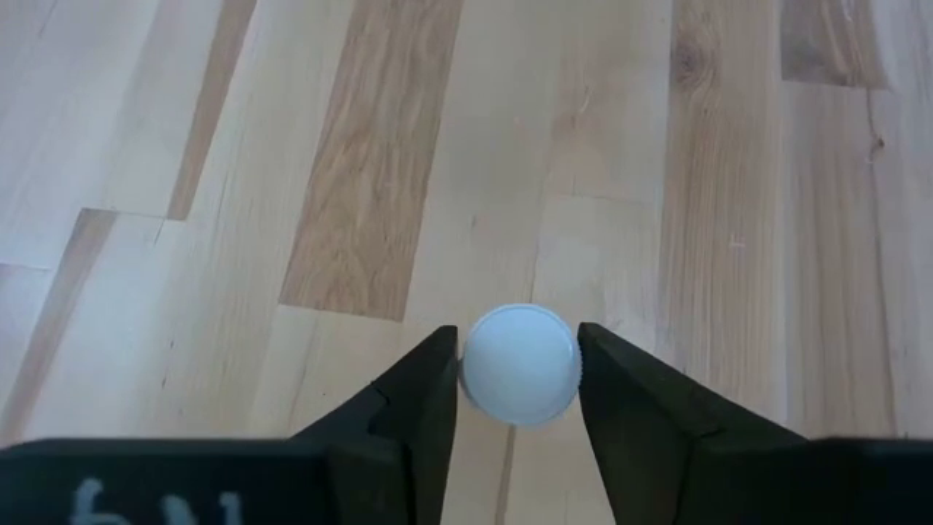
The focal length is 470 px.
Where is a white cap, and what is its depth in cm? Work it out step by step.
Pixel: (519, 365)
Edge pixels: (521, 305), (521, 425)
Apparent size = 425 - 305 = 120 px
Actual size: about 2.5 cm
Distance = focal length * actual size / apparent size = 470 * 2.5 / 120 = 9.8 cm
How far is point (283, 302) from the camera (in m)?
0.171
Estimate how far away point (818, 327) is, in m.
0.161
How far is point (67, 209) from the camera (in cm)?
18.3
